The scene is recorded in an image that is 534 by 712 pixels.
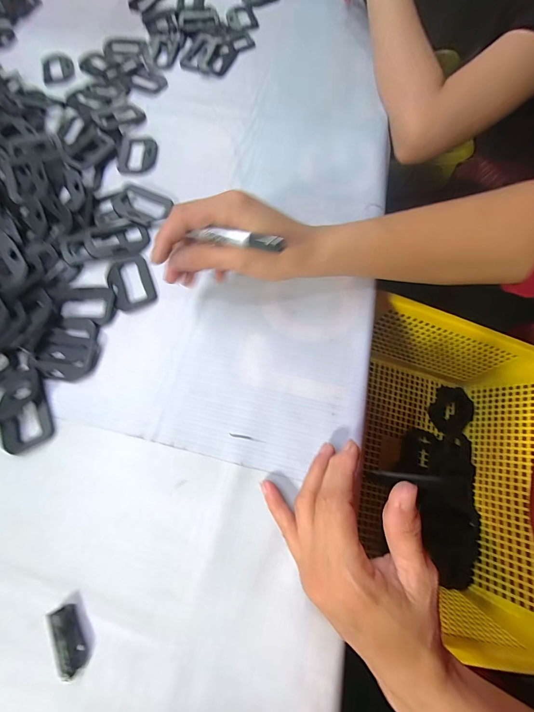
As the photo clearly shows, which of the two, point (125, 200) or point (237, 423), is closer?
point (237, 423)

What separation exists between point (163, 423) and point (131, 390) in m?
0.04

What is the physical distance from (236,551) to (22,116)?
542 mm

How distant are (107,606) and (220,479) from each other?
108mm

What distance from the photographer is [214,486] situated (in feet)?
0.78

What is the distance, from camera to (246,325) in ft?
0.94

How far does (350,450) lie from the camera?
198mm

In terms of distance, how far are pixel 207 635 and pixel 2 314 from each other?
303 millimetres

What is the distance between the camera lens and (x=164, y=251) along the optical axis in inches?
9.13

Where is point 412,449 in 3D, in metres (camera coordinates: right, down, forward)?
(0.186, 0.119, 0.394)

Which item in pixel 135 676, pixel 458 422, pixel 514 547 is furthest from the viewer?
pixel 458 422

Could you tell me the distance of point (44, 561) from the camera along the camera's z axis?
22.2 cm

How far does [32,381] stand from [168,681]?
0.795 feet

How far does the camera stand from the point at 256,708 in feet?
0.61

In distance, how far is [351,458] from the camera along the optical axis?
19.4cm

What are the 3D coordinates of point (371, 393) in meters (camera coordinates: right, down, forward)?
(0.136, 0.049, 0.402)

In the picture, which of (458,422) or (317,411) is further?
(458,422)

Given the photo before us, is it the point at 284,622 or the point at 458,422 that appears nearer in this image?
the point at 284,622

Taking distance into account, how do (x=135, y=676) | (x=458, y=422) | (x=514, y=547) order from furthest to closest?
1. (x=458, y=422)
2. (x=514, y=547)
3. (x=135, y=676)

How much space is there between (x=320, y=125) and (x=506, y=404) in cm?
40.5

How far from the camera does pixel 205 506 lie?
232 millimetres

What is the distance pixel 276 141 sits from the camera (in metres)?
0.36

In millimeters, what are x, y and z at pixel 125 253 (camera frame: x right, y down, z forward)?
(-143, -103, 311)
